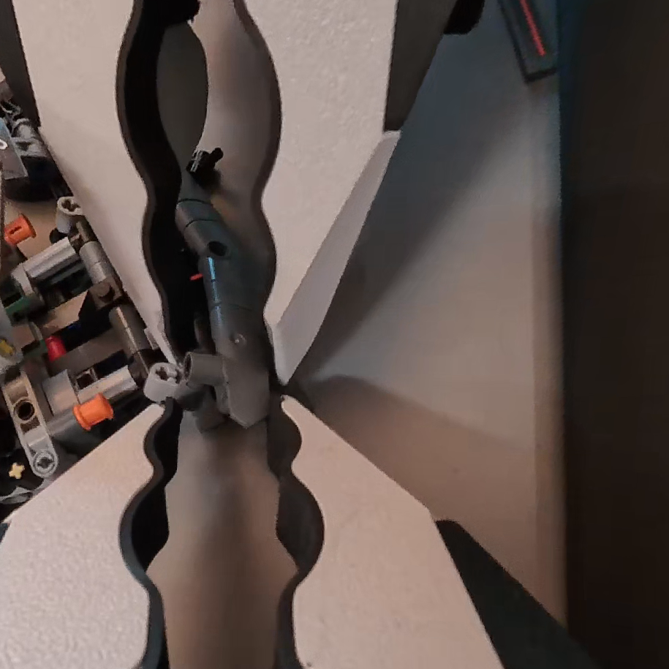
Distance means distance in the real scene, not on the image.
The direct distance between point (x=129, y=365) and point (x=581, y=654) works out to 120 millimetres.
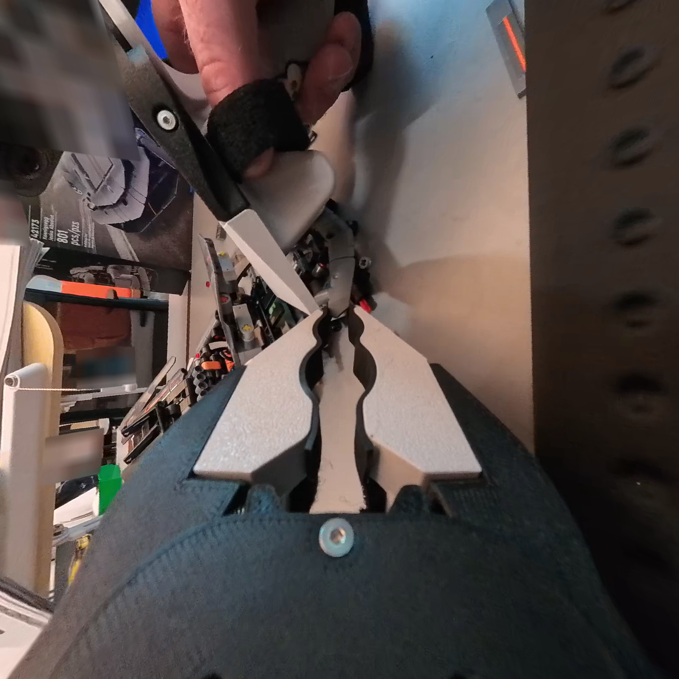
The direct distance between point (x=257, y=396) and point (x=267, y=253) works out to 78 millimetres.
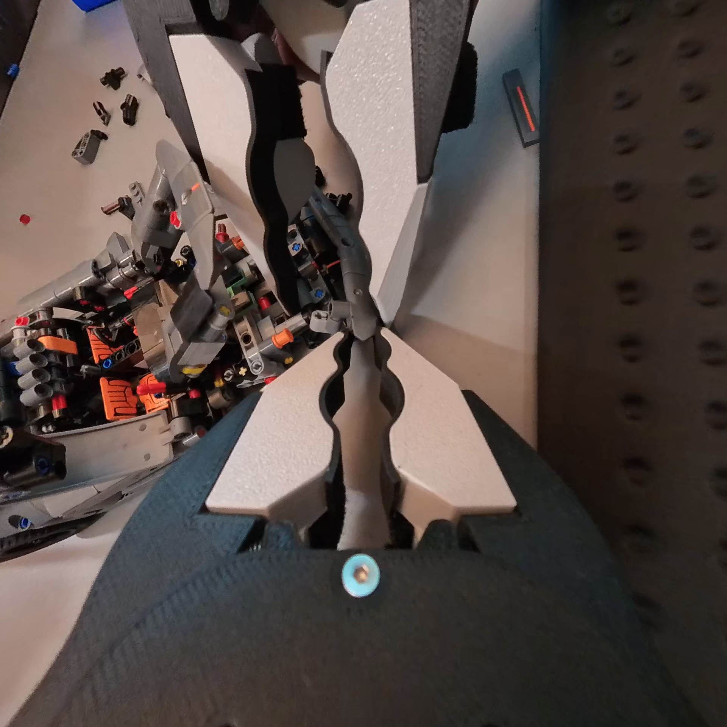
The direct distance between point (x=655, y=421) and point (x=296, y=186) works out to 172 millimetres.
